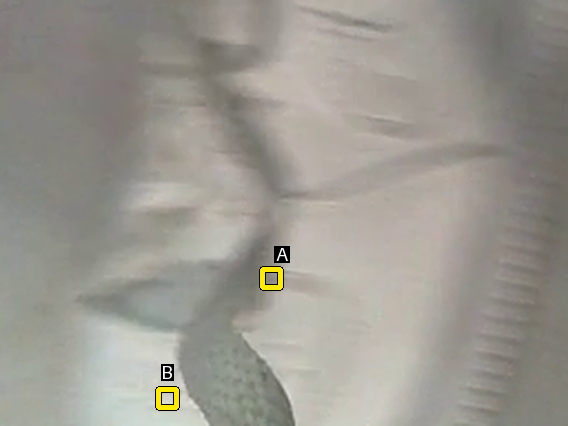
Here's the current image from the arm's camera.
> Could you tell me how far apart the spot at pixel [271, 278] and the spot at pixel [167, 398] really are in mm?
53
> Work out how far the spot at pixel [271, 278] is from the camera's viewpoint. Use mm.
273
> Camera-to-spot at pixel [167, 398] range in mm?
284
